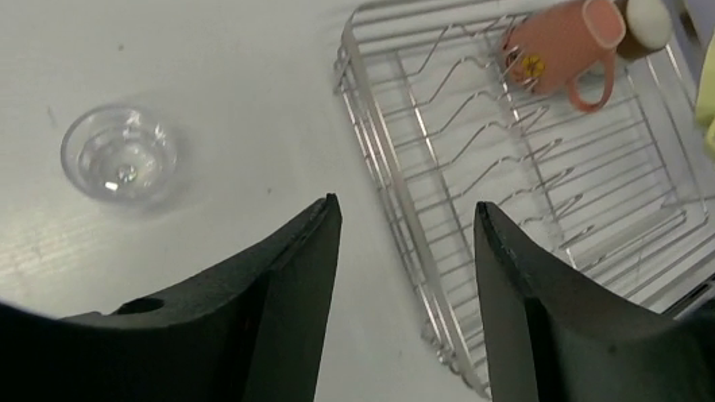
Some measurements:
### Would moving the gripper right in the camera's view bring it closer to the pink handled mug?
Yes.

### Which side should I shove the pink handled mug from, left or right, so it slides out of the frame across the closer side edge?
Left.

